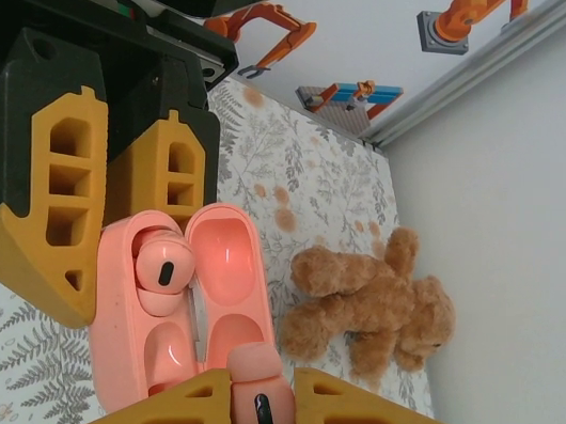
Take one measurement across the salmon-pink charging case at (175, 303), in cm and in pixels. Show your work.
Physical span ≈ 4.8 cm
Edges: (96, 316), (266, 290)
Span in pixels = √((266 - 96)² + (316 - 290)²) = 172 px
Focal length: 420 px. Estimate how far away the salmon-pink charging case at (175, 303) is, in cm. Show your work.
Distance from the camera = focal length · physical span / span in pixels = 420 · 4.8 / 172 = 11.7 cm
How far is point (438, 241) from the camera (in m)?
0.755
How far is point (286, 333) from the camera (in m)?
0.482
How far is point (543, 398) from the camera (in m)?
0.559
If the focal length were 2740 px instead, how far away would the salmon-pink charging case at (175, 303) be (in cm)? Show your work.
Distance from the camera = focal length · physical span / span in pixels = 2740 · 4.8 / 172 = 76.5 cm
